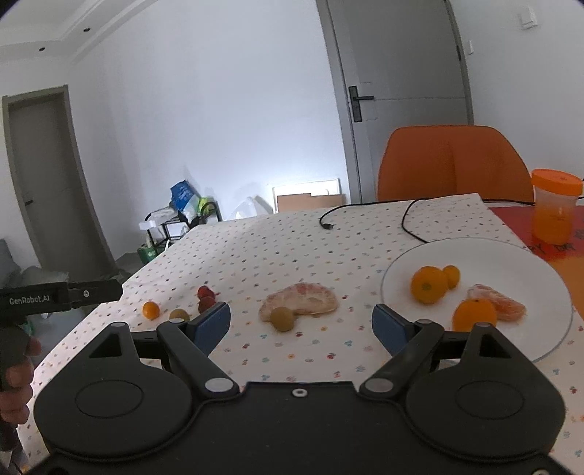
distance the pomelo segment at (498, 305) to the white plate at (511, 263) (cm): 8.2
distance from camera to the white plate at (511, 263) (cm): 25.0
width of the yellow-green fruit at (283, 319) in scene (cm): 2.8
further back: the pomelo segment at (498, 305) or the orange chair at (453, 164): orange chair
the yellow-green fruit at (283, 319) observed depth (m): 0.273
